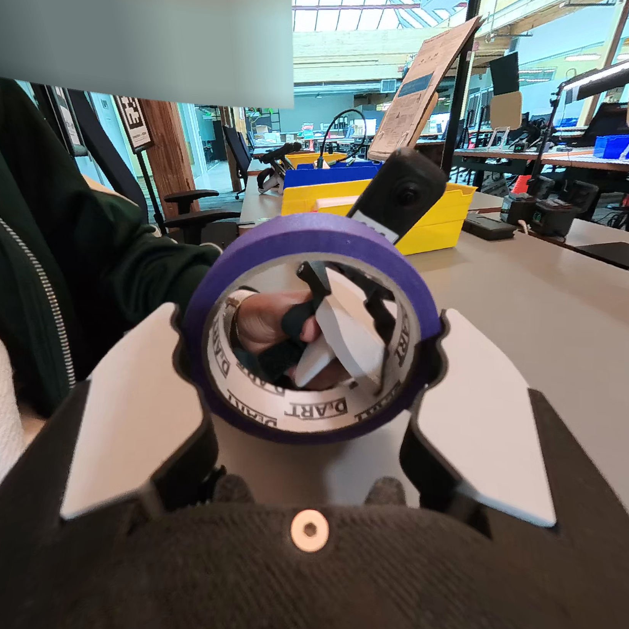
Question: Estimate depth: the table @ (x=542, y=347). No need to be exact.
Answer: 0.31 metres

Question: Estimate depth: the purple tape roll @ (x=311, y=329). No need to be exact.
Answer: 0.17 metres

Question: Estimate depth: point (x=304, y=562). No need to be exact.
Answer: 0.05 metres

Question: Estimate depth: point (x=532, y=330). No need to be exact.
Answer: 0.34 metres

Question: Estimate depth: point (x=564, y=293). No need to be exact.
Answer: 0.40 metres

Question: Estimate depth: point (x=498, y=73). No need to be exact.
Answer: 2.26 metres

